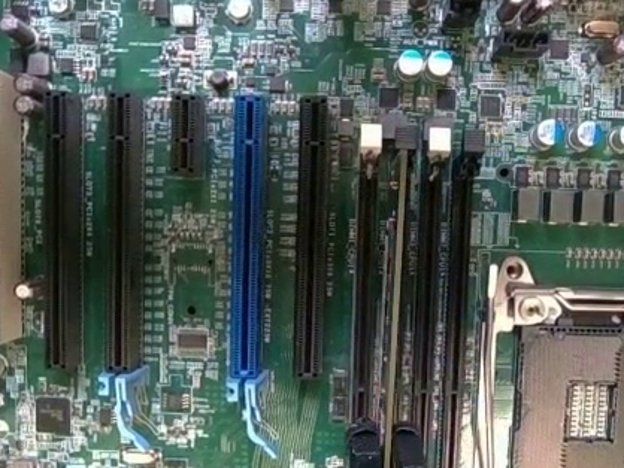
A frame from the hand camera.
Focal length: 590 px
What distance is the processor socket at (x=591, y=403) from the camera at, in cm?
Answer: 19.0
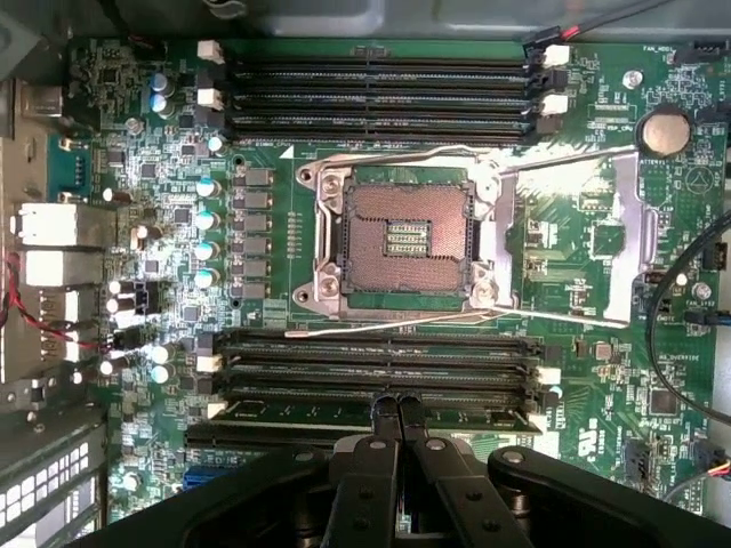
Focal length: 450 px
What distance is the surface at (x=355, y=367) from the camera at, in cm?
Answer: 20.7
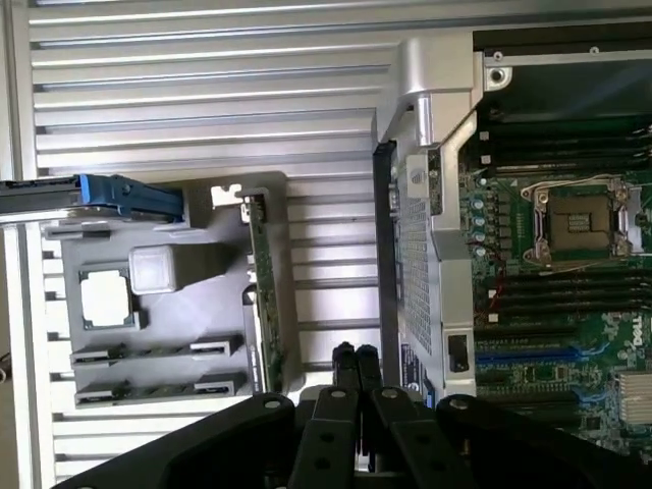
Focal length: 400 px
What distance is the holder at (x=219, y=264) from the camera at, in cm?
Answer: 35.3
